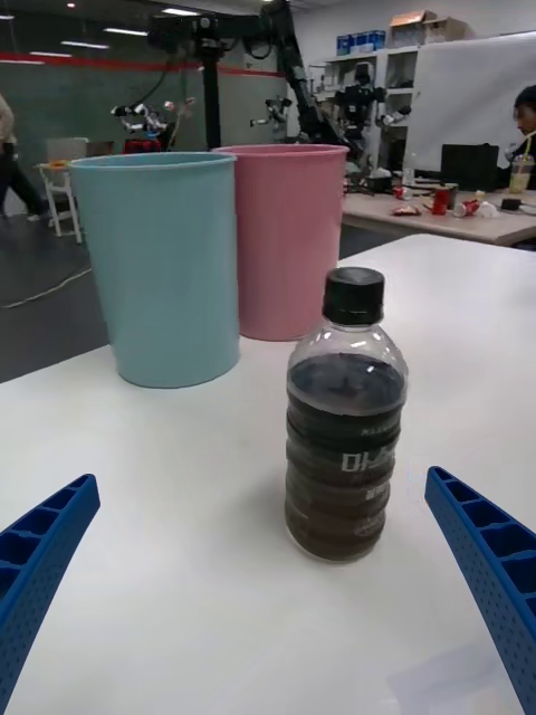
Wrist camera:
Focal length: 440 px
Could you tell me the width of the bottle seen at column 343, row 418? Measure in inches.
2.5 in

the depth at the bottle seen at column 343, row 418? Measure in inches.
8.9 in

